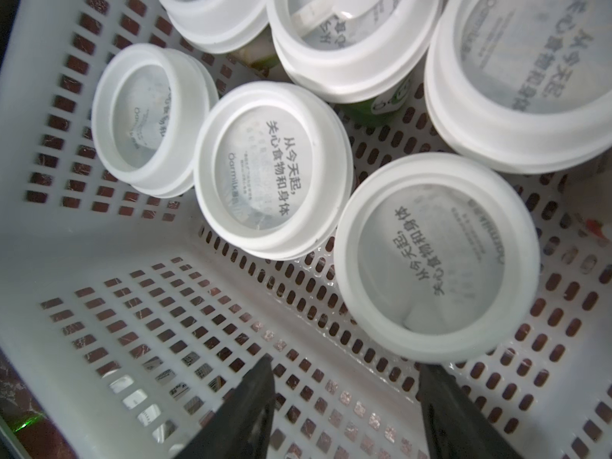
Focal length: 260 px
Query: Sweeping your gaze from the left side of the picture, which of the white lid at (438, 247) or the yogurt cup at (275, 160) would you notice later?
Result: The white lid
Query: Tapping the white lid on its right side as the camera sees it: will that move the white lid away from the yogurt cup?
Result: No
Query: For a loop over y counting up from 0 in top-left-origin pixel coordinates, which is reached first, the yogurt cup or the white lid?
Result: The yogurt cup
